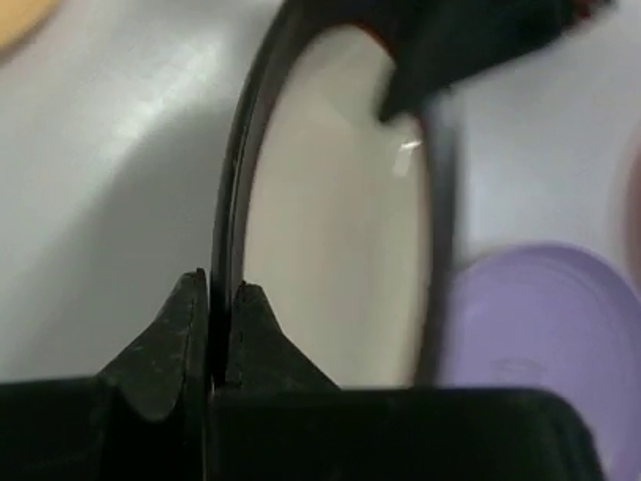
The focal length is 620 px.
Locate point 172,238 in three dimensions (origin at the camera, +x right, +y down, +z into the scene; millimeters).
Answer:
(-80, -1, 329)

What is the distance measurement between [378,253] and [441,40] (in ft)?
0.29

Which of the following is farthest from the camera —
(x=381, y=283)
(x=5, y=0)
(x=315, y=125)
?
(x=5, y=0)

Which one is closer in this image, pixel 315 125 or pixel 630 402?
pixel 315 125

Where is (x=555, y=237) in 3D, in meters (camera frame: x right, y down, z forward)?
(0.155, -0.002, 0.424)

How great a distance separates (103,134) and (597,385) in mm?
359

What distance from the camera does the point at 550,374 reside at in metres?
0.42

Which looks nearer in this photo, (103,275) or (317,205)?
(317,205)

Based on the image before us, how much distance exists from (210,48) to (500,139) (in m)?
0.19

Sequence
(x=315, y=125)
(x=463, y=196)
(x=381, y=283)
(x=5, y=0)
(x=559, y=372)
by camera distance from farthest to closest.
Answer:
(x=559, y=372) > (x=463, y=196) > (x=5, y=0) > (x=381, y=283) > (x=315, y=125)

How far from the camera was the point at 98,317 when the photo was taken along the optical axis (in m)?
0.32

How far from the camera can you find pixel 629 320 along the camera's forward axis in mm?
430

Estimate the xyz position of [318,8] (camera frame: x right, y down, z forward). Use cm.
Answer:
(-0.1, -7.3, 19.3)

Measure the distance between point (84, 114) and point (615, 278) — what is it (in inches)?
13.60

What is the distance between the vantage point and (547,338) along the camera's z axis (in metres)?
0.42

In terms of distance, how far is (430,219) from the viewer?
28.2 centimetres

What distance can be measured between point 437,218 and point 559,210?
0.17 m

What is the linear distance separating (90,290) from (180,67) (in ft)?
0.42

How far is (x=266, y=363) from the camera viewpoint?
0.09 metres

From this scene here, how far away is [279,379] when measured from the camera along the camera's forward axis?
0.09 m

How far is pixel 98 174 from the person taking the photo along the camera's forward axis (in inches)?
12.31

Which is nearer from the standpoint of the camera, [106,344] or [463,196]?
[106,344]

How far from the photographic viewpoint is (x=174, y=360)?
93mm
